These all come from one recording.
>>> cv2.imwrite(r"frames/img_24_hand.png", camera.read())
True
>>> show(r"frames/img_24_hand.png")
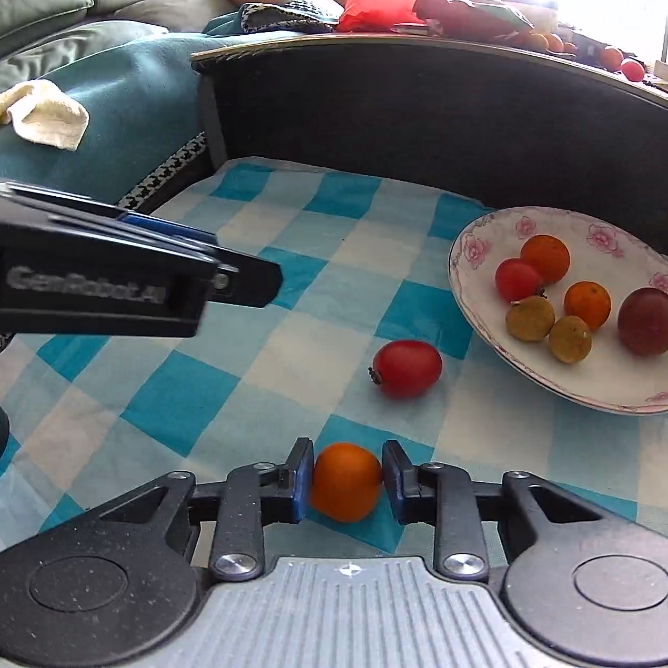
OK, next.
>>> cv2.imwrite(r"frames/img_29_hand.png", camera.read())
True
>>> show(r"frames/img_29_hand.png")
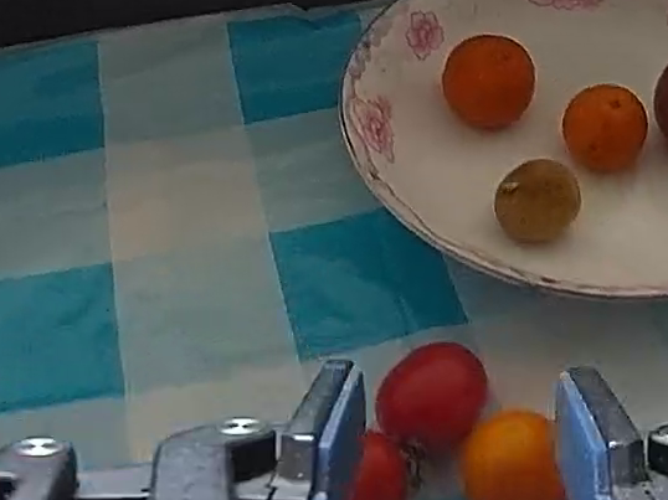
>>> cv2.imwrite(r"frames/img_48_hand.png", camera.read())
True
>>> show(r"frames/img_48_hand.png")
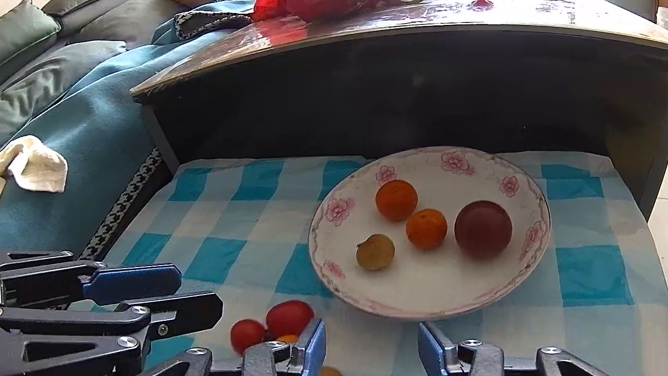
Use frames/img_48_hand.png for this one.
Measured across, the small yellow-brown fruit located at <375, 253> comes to 31 mm.
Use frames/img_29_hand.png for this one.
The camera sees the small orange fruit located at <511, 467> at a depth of 228 mm.
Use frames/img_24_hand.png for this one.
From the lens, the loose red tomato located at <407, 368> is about 184 mm away.
